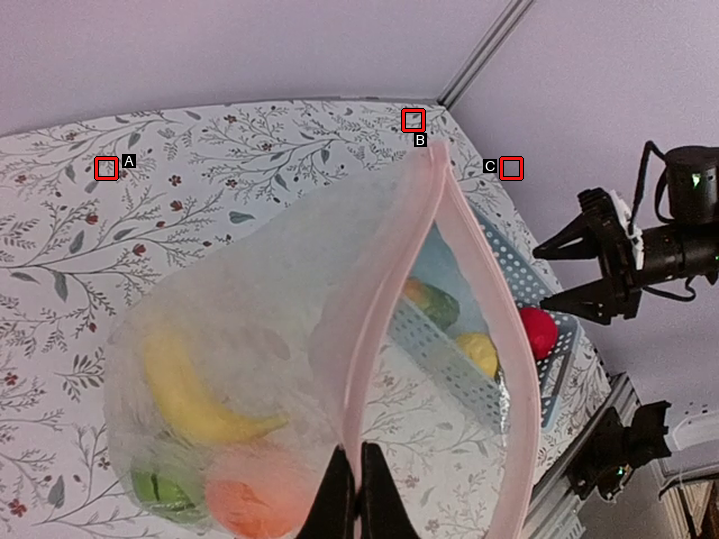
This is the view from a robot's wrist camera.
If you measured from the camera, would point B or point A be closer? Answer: point A
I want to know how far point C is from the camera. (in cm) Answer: 76.8
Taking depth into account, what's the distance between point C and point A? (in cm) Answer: 75.3
